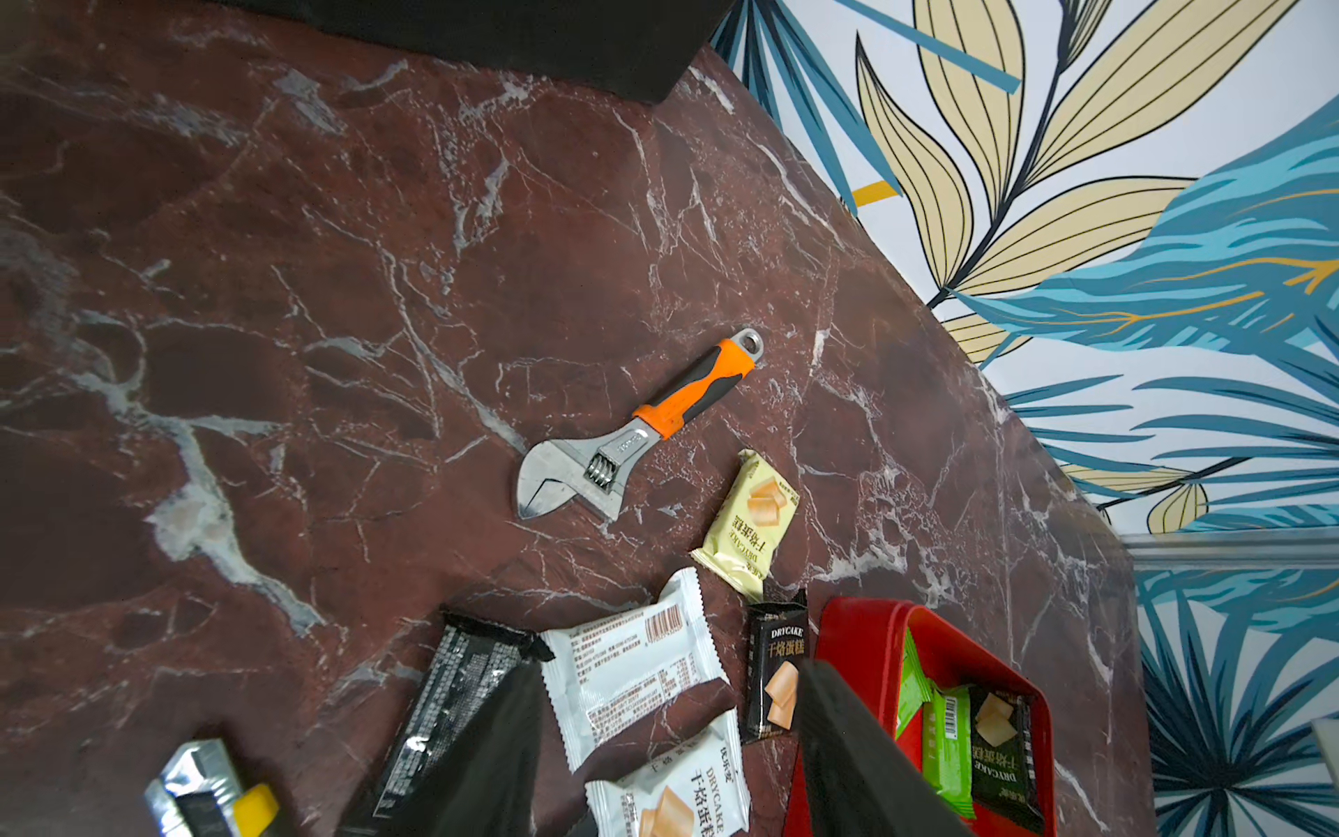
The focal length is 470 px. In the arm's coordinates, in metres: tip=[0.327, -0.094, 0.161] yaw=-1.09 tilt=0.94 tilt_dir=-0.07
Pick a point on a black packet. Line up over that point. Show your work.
Black packet: at (481, 649)
Where the gripper would land: (487, 623)
Gap right in the image ~ -0.002 m
Gap up in the image ~ -0.009 m
Image right, in the arm's axes = (cos(yaw), sin(yaw)) = (cos(-1.09), sin(-1.09)) = (0.462, -0.887)
Image up, in the arm's axes = (-sin(yaw), cos(yaw)) = (0.887, 0.462)
Move = gap right * image right + gap up * image up = -0.002 * (0.462, -0.887) + (-0.009) * (0.887, 0.462) = (-0.009, -0.002) m
Goal = tip + move = (0.327, -0.094) + (-0.009, -0.002) = (0.318, -0.096) m
Length of the move = sqrt((-0.009)**2 + (-0.002)**2) = 0.009 m
Already lined up (within 0.02 m)? 0.009 < 0.02, so yes
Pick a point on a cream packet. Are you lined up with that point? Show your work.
Cream packet: at (755, 515)
Where the gripper would land: (487, 623)
Gap right in the image ~ 0.154 m
Gap up in the image ~ 0.049 m
Image right, in the arm's axes = (cos(yaw), sin(yaw)) = (cos(-1.09), sin(-1.09)) = (0.462, -0.887)
Image up, in the arm's axes = (-sin(yaw), cos(yaw)) = (0.887, 0.462)
Move = gap right * image right + gap up * image up = 0.154 * (0.462, -0.887) + 0.049 * (0.887, 0.462) = (0.115, -0.114) m
Goal = tip + move = (0.327, -0.094) + (0.115, -0.114) = (0.442, -0.208) m
Length of the move = sqrt(0.115**2 + (-0.114)**2) = 0.162 m
Lined up (within 0.02 m)? 0.162 >= 0.02, so no
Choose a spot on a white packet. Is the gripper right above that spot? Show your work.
White packet: at (685, 797)
Where the gripper would land: (487, 623)
Gap right in the image ~ 0.102 m
Gap up in the image ~ -0.080 m
Image right, in the arm's axes = (cos(yaw), sin(yaw)) = (cos(-1.09), sin(-1.09)) = (0.462, -0.887)
Image up, in the arm's axes = (-sin(yaw), cos(yaw)) = (0.887, 0.462)
Move = gap right * image right + gap up * image up = 0.102 * (0.462, -0.887) + (-0.080) * (0.887, 0.462) = (-0.024, -0.127) m
Goal = tip + move = (0.327, -0.094) + (-0.024, -0.127) = (0.303, -0.221) m
Length of the move = sqrt((-0.024)**2 + (-0.127)**2) = 0.129 m
Lined up (within 0.02 m)? 0.129 >= 0.02, so no
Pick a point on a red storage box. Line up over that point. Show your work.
Red storage box: at (862, 629)
Where the gripper would land: (487, 623)
Gap right in the image ~ 0.222 m
Gap up in the image ~ -0.014 m
Image right, in the arm's axes = (cos(yaw), sin(yaw)) = (cos(-1.09), sin(-1.09)) = (0.462, -0.887)
Image up, in the arm's axes = (-sin(yaw), cos(yaw)) = (0.887, 0.462)
Move = gap right * image right + gap up * image up = 0.222 * (0.462, -0.887) + (-0.014) * (0.887, 0.462) = (0.090, -0.203) m
Goal = tip + move = (0.327, -0.094) + (0.090, -0.203) = (0.417, -0.297) m
Length of the move = sqrt(0.090**2 + (-0.203)**2) = 0.222 m
Already lined up (within 0.02 m)? 0.222 >= 0.02, so no
